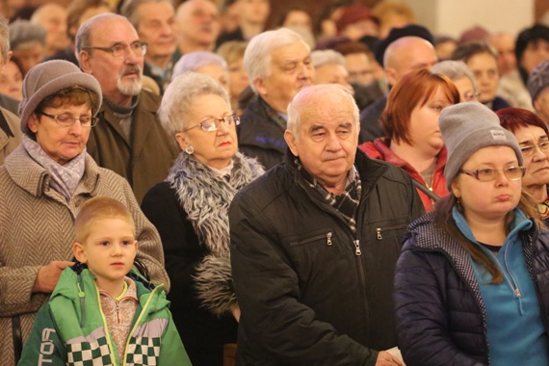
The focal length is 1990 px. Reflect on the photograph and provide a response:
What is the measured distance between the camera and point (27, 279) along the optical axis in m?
7.10

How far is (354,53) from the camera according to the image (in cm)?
1404

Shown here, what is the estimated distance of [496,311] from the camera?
6368 mm

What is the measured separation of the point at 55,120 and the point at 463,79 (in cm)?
356

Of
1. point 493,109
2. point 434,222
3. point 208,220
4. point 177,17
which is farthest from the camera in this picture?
point 177,17

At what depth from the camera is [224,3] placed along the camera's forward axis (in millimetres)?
19204

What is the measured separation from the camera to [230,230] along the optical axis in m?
7.25

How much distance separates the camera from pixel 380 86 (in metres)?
13.8

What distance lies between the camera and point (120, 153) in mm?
9134

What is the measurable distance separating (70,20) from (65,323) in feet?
24.4

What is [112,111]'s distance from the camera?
9.28 m

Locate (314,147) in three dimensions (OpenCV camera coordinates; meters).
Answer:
(0.15, -0.13, 7.31)

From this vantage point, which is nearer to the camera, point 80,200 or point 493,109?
point 80,200

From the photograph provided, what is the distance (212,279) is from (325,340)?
1.03m

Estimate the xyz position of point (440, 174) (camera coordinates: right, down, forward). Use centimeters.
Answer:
(72, -4, 858)

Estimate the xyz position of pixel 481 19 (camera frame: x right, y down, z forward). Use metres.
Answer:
(1.92, -1.52, 18.52)

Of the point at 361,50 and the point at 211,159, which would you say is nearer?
the point at 211,159

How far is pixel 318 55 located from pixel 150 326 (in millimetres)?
5501

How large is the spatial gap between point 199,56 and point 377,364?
467cm

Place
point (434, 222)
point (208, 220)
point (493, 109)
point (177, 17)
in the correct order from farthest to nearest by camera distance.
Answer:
point (177, 17) > point (493, 109) > point (208, 220) > point (434, 222)

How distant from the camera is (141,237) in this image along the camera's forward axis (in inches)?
300

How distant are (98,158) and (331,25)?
9.78 m

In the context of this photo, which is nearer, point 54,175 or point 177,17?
point 54,175
